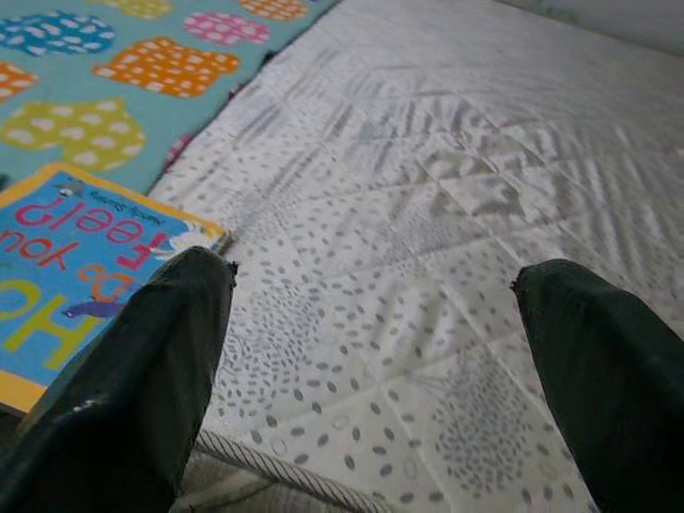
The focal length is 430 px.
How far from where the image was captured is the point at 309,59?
2.197 feet

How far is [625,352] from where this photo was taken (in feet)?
0.21

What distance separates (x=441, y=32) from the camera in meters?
0.90

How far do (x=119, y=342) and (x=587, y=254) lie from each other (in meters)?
0.49

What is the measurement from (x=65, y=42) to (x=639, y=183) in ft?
2.57

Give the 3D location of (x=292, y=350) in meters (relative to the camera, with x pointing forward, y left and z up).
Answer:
(0.307, 0.035, -0.068)

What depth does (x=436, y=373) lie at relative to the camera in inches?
12.47

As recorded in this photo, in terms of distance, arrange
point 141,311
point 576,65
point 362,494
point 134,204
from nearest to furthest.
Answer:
point 141,311, point 362,494, point 134,204, point 576,65

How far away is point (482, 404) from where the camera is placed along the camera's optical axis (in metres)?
0.31

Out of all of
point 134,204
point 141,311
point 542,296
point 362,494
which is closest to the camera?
point 141,311

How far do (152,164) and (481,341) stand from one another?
339 mm

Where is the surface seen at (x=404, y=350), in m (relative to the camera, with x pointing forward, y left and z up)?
(0.326, -0.047, -0.072)

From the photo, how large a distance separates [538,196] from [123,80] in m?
0.51

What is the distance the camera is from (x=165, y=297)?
0.230ft

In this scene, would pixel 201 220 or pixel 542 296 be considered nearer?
pixel 542 296

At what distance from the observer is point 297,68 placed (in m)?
0.64

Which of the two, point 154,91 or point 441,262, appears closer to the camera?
point 441,262

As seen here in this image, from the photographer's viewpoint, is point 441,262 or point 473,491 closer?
point 473,491

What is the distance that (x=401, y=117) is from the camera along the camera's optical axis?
59.4cm

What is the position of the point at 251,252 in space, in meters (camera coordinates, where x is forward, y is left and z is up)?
(0.366, 0.076, 0.000)

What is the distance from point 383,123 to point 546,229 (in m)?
0.24

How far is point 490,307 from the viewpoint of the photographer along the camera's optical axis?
1.224 feet

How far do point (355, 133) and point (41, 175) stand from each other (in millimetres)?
331
